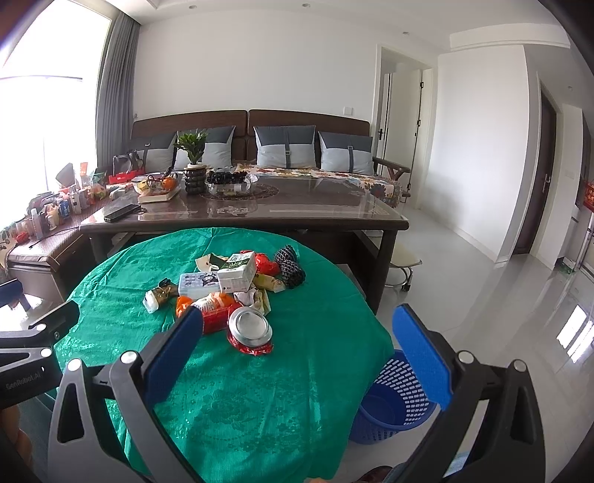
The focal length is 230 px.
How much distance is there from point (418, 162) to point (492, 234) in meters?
1.425

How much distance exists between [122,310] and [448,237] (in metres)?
2.549

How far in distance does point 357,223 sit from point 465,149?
2.211 meters

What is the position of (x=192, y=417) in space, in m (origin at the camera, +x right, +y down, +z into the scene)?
(-0.127, 0.209, 0.198)

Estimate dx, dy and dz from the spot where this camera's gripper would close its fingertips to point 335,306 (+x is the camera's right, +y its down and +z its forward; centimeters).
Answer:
(7.3, 7.8, 28.9)

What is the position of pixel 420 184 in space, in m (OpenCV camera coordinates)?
(1.650, -0.824, 2.658)

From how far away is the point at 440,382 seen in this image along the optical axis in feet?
0.204

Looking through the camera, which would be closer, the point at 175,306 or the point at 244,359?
the point at 244,359

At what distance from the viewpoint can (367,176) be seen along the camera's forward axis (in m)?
2.024

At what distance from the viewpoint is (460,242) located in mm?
1921

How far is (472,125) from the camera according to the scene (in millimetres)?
1661

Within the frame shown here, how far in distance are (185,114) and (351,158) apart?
5.628 ft

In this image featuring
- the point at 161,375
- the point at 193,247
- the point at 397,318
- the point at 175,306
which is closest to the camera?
the point at 161,375

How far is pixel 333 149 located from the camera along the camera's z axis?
6.641 feet

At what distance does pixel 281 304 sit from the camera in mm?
414

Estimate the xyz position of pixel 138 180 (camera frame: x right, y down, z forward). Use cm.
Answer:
(-68.9, -28.6, 79.5)

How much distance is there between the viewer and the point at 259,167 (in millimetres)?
1932

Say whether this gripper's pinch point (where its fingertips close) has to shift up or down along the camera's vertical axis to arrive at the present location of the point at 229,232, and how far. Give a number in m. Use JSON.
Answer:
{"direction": "up", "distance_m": 0.077}

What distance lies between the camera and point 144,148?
169.2 cm

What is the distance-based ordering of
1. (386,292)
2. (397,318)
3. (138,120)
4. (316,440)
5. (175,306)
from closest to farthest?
(397,318), (316,440), (175,306), (386,292), (138,120)

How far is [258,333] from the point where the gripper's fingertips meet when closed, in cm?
19.8

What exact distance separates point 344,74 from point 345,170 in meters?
1.127

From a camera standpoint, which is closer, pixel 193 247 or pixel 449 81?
pixel 193 247

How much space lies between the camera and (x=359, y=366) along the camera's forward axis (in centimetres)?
29.9

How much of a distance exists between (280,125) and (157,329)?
2.141m

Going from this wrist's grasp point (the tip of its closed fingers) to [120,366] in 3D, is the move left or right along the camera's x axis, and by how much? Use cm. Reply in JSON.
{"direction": "left", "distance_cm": 6.4}

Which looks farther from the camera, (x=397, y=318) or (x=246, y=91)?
(x=246, y=91)
